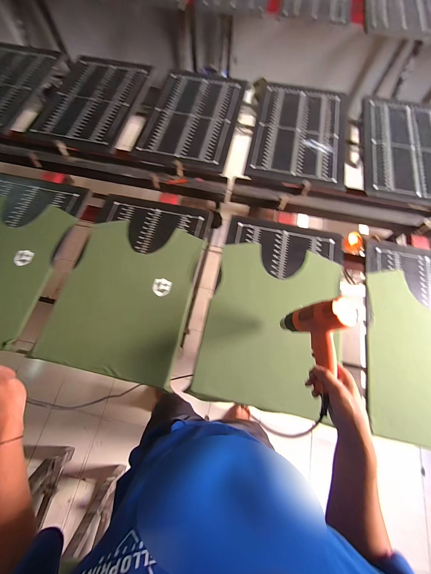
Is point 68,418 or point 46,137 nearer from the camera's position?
point 46,137

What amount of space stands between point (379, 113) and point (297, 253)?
87.4 cm

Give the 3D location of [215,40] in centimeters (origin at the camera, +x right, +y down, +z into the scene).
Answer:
(0.4, -215.2, 197.3)

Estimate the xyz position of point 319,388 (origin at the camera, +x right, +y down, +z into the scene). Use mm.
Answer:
(197, 192, 430)

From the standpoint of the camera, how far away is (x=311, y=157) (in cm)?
95.8

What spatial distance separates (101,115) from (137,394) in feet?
5.184

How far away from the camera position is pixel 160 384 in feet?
2.021

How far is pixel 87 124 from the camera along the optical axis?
1001mm

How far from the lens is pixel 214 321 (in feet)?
2.311

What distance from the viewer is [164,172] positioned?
900mm

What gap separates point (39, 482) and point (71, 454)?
0.244 metres

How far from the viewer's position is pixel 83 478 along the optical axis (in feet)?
4.322

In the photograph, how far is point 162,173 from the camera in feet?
2.949

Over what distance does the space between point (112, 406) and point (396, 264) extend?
66.50 inches

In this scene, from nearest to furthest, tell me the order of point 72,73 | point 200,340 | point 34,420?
point 200,340
point 72,73
point 34,420

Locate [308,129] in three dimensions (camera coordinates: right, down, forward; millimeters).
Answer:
(424, -715, 1028)

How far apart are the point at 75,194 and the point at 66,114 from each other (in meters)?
0.488

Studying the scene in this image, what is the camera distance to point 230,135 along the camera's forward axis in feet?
3.268

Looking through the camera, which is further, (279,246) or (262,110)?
(262,110)

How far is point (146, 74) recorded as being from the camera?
1141 mm

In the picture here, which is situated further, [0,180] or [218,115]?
[218,115]

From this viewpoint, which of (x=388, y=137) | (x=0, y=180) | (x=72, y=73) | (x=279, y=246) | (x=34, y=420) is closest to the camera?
(x=279, y=246)
